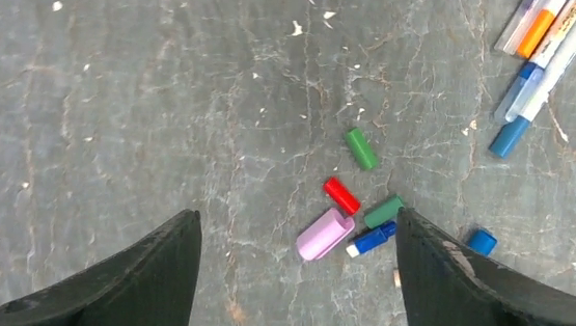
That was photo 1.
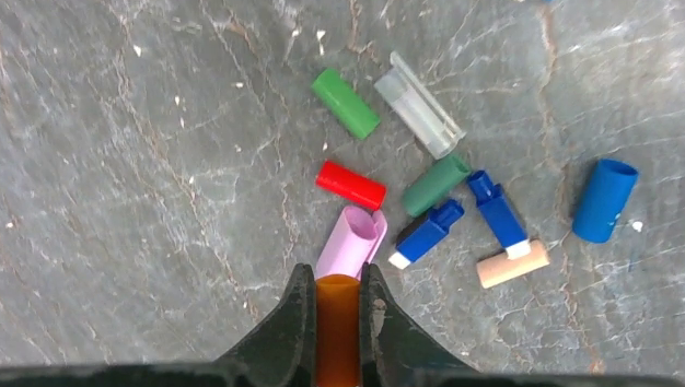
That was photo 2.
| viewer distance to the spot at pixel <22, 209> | 275 millimeters |
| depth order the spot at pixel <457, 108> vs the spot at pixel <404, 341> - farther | the spot at pixel <457, 108> |
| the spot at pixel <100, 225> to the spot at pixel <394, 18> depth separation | 86 millimeters |
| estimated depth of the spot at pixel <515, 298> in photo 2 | 225 millimeters |
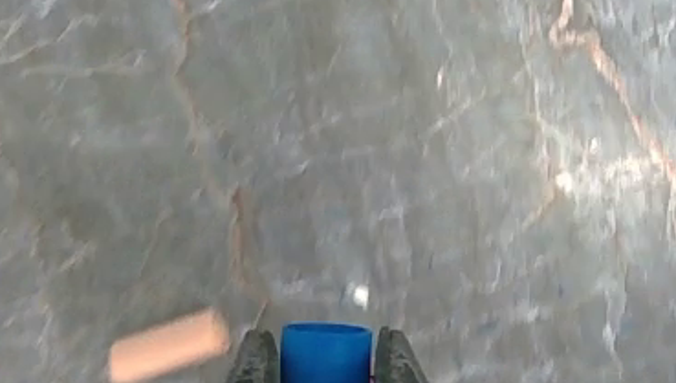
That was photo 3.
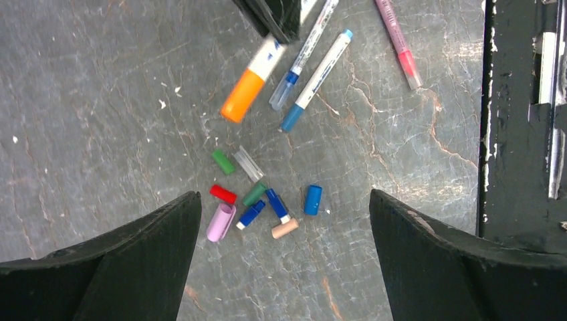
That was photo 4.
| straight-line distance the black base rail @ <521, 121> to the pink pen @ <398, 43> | 151 millimeters |
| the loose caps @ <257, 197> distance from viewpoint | 326 millimeters |
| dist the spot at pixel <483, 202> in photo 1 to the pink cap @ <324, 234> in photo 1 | 116 millimeters |
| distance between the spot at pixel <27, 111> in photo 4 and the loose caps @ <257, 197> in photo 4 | 308 millimeters |
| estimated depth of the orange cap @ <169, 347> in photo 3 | 204 millimeters |
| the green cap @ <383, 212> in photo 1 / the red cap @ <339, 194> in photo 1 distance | 34 millimeters |
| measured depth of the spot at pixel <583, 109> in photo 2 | 179 millimeters |
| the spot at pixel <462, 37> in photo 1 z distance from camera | 303 millimeters |
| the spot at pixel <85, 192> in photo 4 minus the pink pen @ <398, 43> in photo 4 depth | 67 millimeters |
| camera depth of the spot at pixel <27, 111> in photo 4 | 355 millimeters |
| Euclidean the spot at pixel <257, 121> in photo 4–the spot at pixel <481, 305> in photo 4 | 284 millimeters |
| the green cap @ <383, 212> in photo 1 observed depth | 323 millimeters |
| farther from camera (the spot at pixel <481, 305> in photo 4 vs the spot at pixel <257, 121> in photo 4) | the spot at pixel <257, 121> in photo 4 |
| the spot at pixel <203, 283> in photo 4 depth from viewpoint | 355 millimeters |
